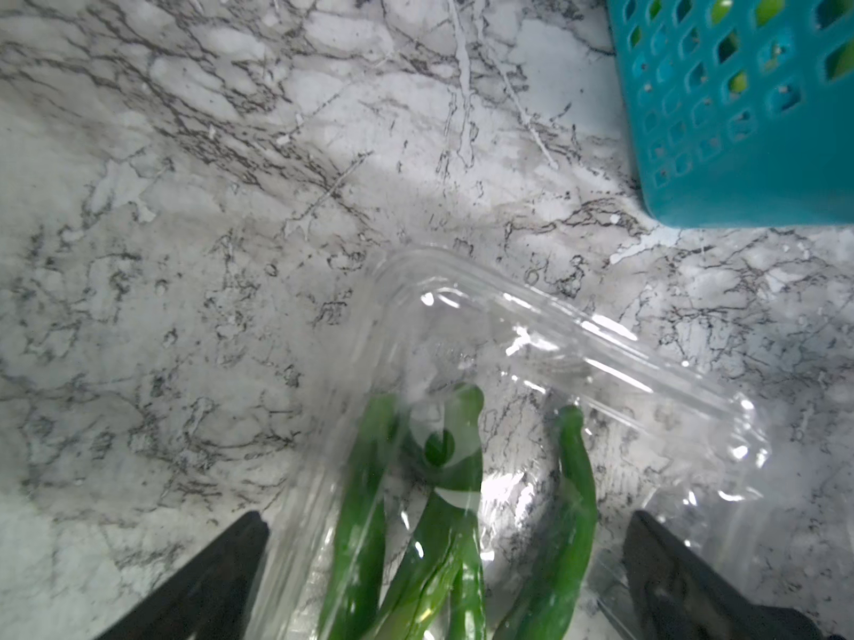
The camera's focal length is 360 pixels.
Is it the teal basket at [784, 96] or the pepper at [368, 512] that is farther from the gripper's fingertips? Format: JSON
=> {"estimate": "teal basket"}
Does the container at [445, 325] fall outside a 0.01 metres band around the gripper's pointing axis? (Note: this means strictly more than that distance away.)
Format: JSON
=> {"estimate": true}
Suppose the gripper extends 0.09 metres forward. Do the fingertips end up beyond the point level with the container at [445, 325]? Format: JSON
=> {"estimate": true}
